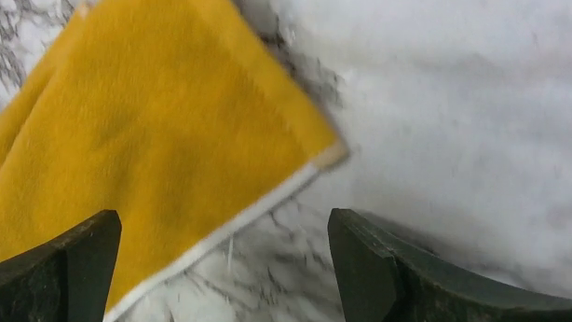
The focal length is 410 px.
Would lining up on the towel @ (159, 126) mean heading right? (Y/N)
N.
Along the approach vector, what's the offset from the TCP to the towel? (Unit: centimeters)
Projected onto the approach axis, the distance from the fingertips to the towel comes to 4.9 centimetres.
